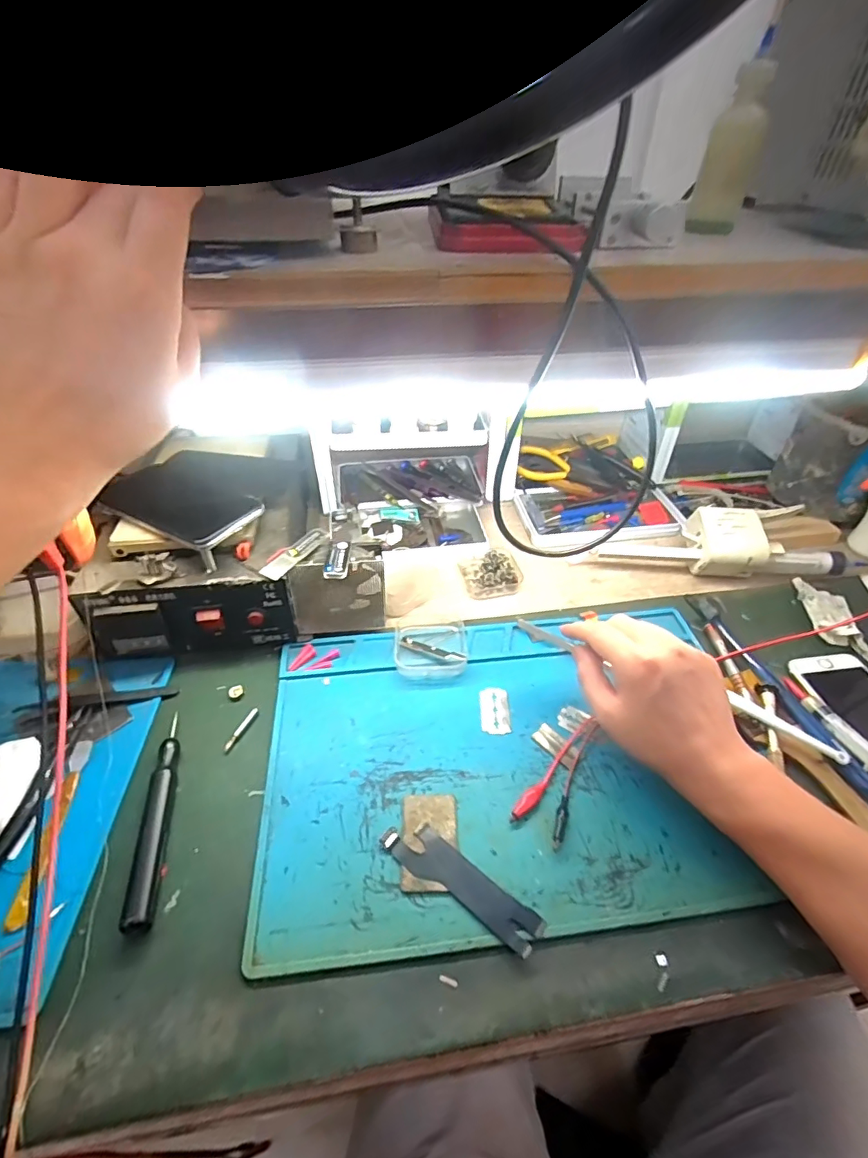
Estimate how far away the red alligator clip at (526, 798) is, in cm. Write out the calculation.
Edges: (544, 780), (512, 823)
True size across the line of sight ≈ 3.7 cm
Apparent size = √((544 − 512)² + (823 − 780)²) = 54 px
Focal length ≈ 510 px
Depth = focal length × true size ÷ apparent size = 510 × 3.7 ÷ 54 = 34.9 cm
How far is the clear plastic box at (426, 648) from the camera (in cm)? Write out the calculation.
Edges: (394, 653), (467, 653)
True size across the line of sight ≈ 6.6 cm
Apparent size = 467 − 394 = 73 px
Depth = focal length × true size ÷ apparent size = 510 × 6.6 ÷ 73 = 46.1 cm
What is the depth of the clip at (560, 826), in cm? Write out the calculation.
Edges: (565, 795), (557, 850)
True size across the line of sight ≈ 3.8 cm
Apparent size = √((565 − 557)² + (850 − 795)²) = 56 px
Depth = focal length × true size ÷ apparent size = 510 × 3.8 ÷ 56 = 34.6 cm
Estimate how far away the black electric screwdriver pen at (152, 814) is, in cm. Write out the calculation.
Edges: (177, 713), (131, 935)
True size across the line of sight ≈ 15.5 cm
Apparent size = √((177 − 131)² + (935 − 713)²) = 227 px
Depth = focal length × true size ÷ apparent size = 510 × 15.5 ÷ 227 = 34.8 cm
